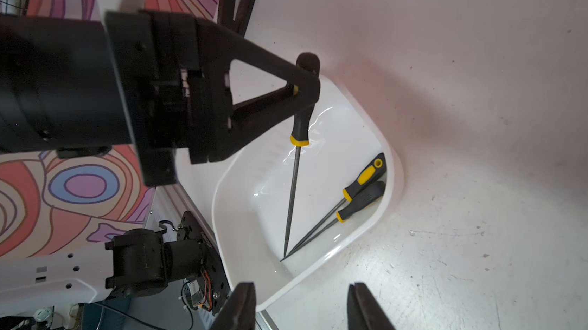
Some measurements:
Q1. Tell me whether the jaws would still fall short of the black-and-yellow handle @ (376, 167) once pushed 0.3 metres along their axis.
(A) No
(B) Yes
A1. (A)

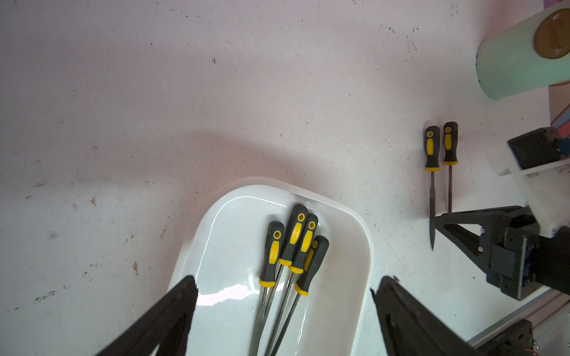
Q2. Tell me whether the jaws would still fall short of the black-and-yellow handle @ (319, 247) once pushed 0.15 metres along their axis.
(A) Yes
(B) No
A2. (B)

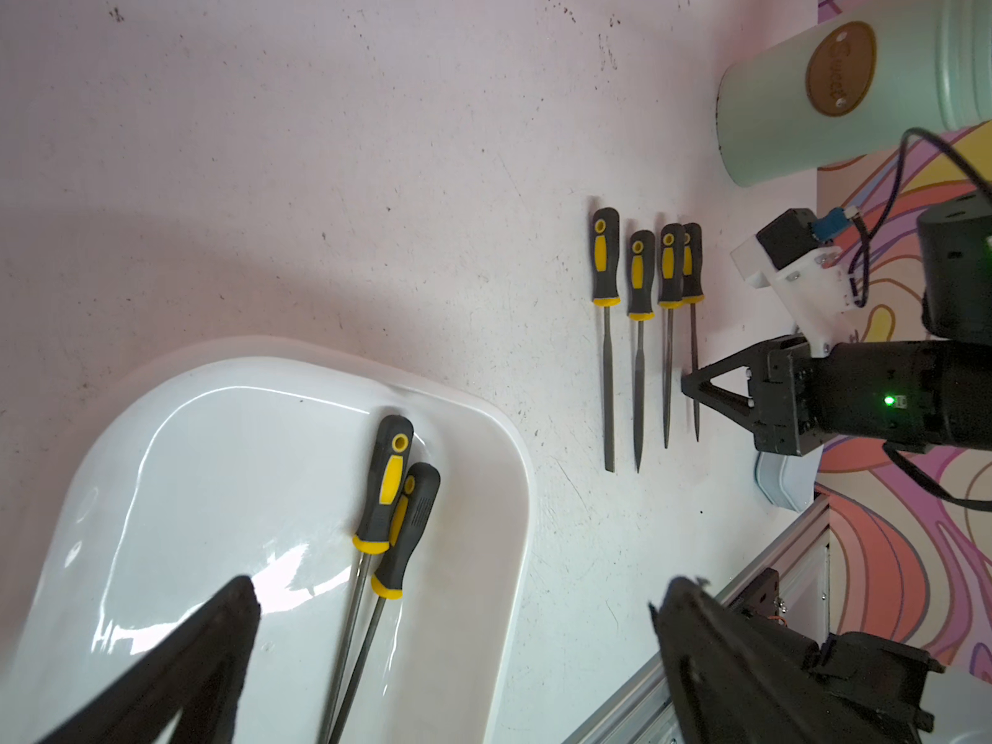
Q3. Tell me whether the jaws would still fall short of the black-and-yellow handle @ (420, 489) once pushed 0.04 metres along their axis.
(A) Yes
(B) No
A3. (A)

